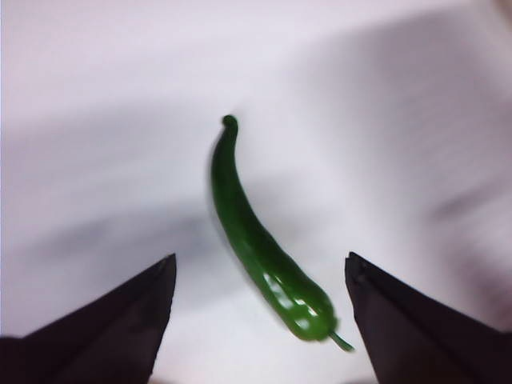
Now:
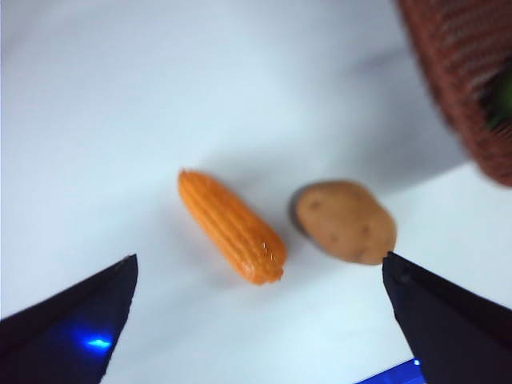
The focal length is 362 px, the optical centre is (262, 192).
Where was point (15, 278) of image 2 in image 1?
out of view
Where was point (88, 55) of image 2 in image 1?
out of view
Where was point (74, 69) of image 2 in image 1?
out of view
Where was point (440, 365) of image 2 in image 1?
on the gripper
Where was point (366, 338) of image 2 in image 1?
on the gripper
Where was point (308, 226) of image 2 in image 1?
out of view
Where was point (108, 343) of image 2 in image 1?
on the gripper
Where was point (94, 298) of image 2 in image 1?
on the gripper
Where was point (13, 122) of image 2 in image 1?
out of view
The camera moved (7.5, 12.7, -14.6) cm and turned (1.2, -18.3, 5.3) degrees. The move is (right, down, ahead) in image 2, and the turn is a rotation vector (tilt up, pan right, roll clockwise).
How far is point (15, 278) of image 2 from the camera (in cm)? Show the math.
Match in image 1: out of view, so can't triangulate
Depth by eye ≈ 36.3 cm
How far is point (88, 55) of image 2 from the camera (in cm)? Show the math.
Match in image 1: out of view, so can't triangulate
Depth by eye ≈ 42.7 cm
